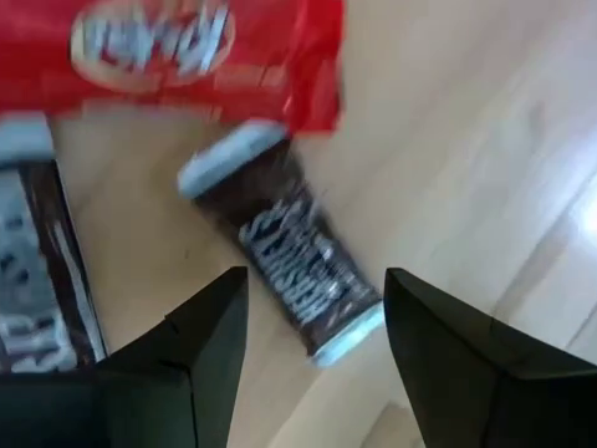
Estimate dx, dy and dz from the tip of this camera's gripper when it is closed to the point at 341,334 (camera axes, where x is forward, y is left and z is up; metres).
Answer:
(0.014, -0.005, -0.016)

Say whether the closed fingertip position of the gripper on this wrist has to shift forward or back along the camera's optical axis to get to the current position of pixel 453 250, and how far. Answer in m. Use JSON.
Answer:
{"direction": "forward", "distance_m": 0.029}

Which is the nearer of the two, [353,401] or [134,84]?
[134,84]

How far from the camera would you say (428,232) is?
134 mm

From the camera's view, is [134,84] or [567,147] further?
[567,147]

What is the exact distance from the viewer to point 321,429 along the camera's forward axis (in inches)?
5.44

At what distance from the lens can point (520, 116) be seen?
135 millimetres

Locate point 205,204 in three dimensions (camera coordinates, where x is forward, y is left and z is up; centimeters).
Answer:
(10.6, 2.4, 0.5)

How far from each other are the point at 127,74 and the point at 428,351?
86mm

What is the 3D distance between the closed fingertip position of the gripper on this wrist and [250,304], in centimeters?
2.6

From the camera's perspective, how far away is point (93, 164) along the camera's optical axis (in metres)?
0.101

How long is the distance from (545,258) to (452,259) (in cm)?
4.1

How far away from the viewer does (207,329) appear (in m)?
0.071

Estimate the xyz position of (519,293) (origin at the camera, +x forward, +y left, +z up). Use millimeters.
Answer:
(151, -81, -25)

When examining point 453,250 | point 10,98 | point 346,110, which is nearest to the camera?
point 10,98

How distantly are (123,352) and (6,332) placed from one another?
0.053 meters

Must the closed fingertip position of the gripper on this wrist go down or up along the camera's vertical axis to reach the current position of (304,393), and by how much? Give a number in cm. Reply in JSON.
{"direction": "down", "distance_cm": 3.8}

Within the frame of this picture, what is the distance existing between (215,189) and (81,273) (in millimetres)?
40

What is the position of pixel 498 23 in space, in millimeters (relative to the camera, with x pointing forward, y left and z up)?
(126, -62, 62)

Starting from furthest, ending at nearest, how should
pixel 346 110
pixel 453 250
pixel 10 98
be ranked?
pixel 453 250, pixel 346 110, pixel 10 98

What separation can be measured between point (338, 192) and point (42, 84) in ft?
0.260

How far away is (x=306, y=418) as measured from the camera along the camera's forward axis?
136mm

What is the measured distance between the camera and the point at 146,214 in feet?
0.353

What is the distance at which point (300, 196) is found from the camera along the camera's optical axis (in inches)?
4.38

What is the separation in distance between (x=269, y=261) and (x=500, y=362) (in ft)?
0.207

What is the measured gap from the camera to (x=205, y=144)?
0.108 metres

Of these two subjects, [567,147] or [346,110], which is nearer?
[346,110]
